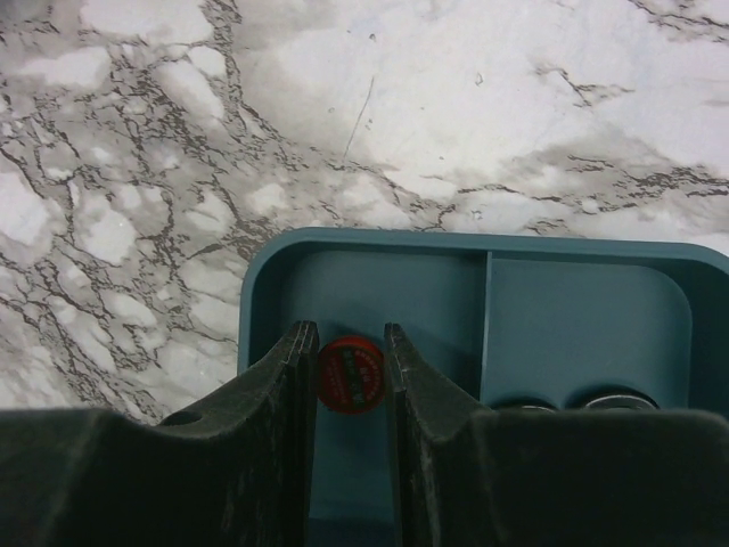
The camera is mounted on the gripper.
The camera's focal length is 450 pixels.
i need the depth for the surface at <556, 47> The surface at <556, 47> lies at roughly 161 mm from the camera.
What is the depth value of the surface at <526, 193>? The camera is separated from the surface at <526, 193> by 162 mm.
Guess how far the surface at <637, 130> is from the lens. In camera coordinates, the surface at <637, 130> has a depth of 157 mm.
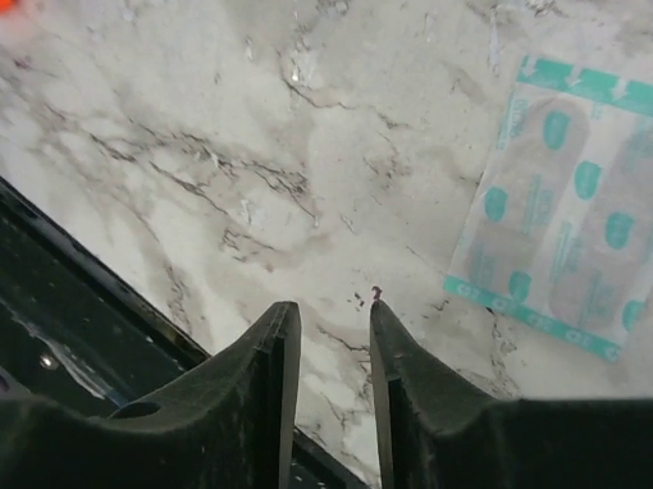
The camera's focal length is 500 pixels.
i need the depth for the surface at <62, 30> The surface at <62, 30> lies at roughly 248 mm from the camera.
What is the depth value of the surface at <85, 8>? The camera is separated from the surface at <85, 8> by 236 mm.
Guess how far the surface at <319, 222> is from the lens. In camera coordinates, the surface at <319, 222> has a depth of 212 mm.
